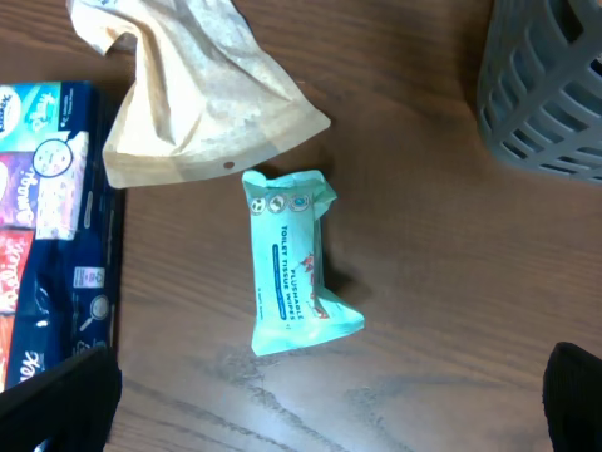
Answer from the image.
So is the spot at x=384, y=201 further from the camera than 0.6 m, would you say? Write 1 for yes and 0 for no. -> 0
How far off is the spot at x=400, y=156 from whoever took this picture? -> Estimated at 0.310 m.
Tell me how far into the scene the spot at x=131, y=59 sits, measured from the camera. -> I'd estimate 0.341 m.
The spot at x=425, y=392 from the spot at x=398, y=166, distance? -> roughly 0.166 m
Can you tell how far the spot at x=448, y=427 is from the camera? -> The spot at x=448, y=427 sits about 0.285 m away.
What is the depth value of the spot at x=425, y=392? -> That's 0.289 m.
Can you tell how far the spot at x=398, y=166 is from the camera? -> Close to 0.309 m.
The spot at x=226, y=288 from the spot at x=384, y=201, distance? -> Roughly 0.137 m in a straight line.
